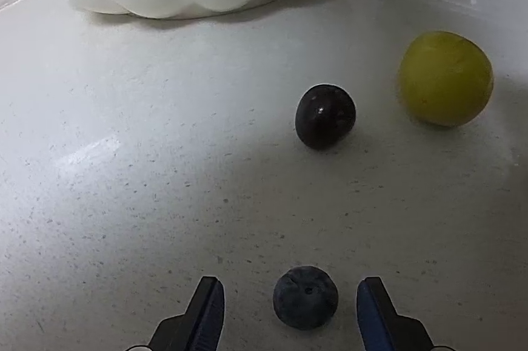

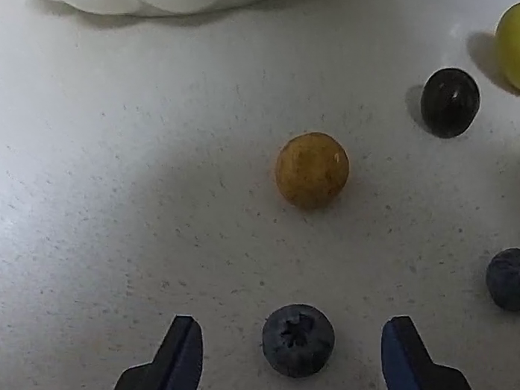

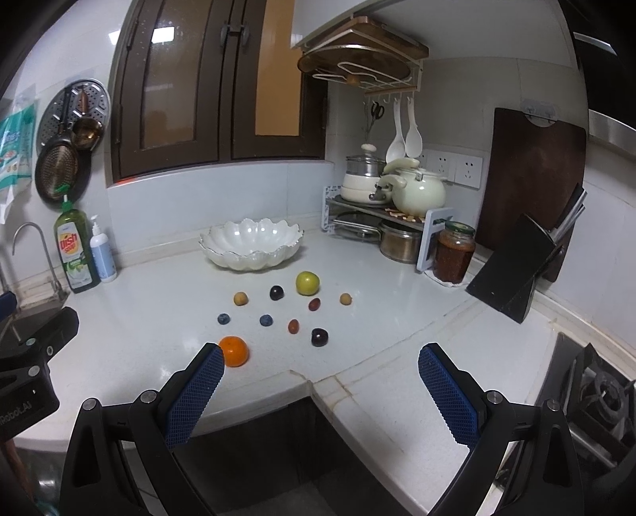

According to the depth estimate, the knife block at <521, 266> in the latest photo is 39.9 centimeters from the camera.
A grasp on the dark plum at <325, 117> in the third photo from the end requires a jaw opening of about 3.0 centimeters.
